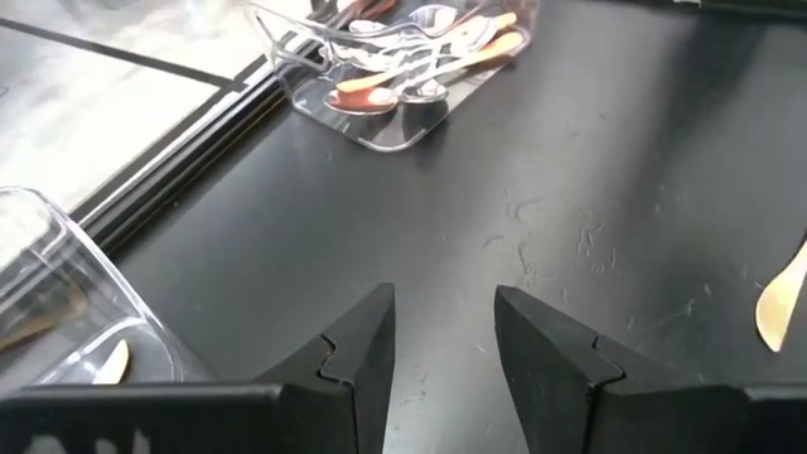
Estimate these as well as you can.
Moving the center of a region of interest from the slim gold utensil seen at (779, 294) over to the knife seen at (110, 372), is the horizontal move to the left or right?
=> Left
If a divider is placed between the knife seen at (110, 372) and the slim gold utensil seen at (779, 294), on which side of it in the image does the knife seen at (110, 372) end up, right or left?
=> Left
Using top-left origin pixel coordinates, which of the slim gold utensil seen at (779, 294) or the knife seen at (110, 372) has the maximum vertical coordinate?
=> The knife
